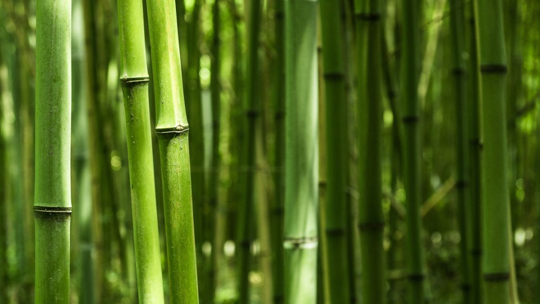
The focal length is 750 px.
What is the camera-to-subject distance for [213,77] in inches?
68.0

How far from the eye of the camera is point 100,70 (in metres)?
2.27

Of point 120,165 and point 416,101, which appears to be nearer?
point 416,101

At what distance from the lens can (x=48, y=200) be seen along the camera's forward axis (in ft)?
1.84

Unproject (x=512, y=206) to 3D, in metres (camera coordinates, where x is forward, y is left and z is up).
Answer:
(2.40, -0.78, -0.18)

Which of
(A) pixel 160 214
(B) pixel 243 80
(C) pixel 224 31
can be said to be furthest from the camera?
(C) pixel 224 31

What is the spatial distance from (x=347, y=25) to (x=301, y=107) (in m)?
0.34

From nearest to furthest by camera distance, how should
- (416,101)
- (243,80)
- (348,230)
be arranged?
(416,101), (348,230), (243,80)

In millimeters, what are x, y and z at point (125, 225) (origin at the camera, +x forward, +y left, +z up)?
(2100, 408, -209)

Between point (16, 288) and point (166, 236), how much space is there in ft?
8.98

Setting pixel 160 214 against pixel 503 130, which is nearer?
pixel 503 130

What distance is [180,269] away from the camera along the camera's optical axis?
1.92 ft

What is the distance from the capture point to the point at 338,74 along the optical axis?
0.83 m

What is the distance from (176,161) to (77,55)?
0.83 m

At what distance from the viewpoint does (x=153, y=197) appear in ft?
1.92

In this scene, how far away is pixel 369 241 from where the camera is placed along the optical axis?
0.88 metres

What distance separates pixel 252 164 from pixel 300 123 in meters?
0.75

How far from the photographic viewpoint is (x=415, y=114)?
1.10 meters

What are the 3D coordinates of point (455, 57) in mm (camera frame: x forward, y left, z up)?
(1517, -373, 189)

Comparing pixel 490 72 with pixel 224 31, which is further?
pixel 224 31

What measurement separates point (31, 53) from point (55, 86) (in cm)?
195

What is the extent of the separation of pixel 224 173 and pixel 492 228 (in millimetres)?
2564

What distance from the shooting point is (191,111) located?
1923mm
